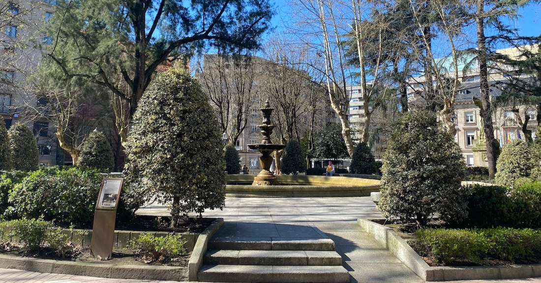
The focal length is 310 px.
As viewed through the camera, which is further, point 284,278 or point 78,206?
point 78,206

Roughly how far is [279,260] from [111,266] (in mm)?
2486

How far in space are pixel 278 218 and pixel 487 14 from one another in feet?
50.1

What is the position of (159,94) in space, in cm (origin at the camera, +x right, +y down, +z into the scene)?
(-203, -85, 562)

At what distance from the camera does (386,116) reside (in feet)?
96.2

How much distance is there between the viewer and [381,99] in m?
21.2

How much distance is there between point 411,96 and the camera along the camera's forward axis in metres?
28.6

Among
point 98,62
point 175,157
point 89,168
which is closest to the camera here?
point 175,157

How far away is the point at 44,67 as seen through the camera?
41.4 ft

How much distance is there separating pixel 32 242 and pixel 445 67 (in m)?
19.1

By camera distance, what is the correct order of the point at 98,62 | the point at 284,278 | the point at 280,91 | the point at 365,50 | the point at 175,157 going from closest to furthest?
the point at 284,278, the point at 175,157, the point at 98,62, the point at 365,50, the point at 280,91

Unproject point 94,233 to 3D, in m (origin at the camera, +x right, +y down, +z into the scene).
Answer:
(-2.82, 1.47, 4.93)

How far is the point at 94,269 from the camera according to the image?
4578 millimetres

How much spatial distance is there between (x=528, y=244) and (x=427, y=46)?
45.2ft

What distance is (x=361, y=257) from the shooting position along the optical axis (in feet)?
17.1

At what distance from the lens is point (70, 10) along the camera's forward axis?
38.6 feet

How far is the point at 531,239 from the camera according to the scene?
4.88 metres

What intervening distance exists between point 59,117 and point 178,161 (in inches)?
912

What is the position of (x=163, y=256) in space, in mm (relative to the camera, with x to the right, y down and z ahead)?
(-1646, 1771, 4746)

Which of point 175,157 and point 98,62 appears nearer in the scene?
point 175,157

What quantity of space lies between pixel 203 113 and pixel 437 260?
15.0 feet

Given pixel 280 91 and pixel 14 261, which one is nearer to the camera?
pixel 14 261

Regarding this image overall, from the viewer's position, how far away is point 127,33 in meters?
12.8
